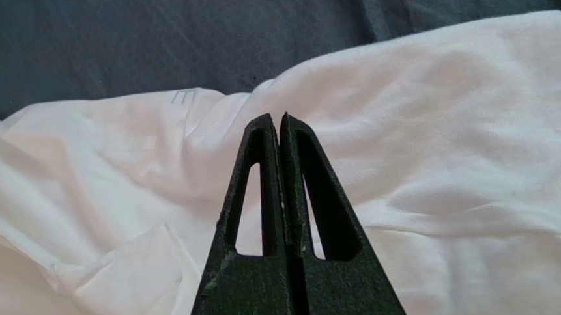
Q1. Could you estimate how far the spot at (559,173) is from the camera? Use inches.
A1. Approximately 5.8 inches.

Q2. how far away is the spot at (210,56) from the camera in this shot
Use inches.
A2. Approximately 10.7 inches.

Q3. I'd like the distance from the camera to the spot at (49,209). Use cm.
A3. Approximately 25.4 centimetres.

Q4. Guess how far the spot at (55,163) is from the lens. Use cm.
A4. Approximately 27.1 centimetres.

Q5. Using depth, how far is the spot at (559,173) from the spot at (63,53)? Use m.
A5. Approximately 0.340 metres.

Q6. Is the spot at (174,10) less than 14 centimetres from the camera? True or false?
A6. False.

